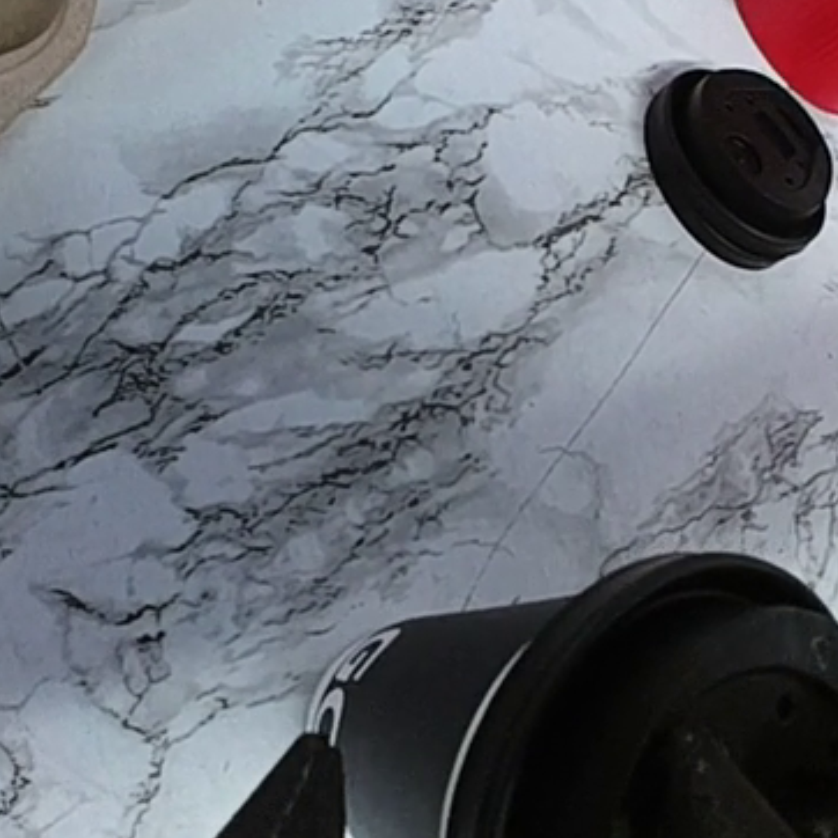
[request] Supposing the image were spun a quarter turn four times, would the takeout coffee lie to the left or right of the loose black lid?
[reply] left
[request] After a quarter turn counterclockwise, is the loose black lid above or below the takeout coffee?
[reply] above
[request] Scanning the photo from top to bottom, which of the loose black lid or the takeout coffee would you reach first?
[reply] the loose black lid
